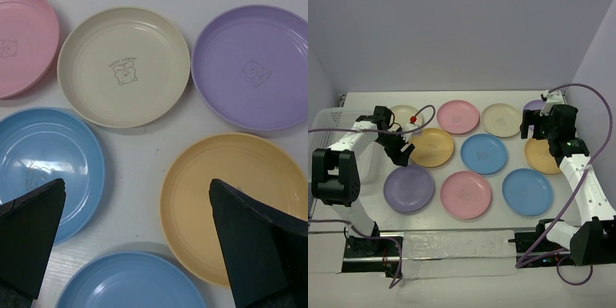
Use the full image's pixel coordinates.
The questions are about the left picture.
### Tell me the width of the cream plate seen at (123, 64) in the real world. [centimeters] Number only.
19.4

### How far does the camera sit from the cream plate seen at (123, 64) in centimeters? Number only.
39.4

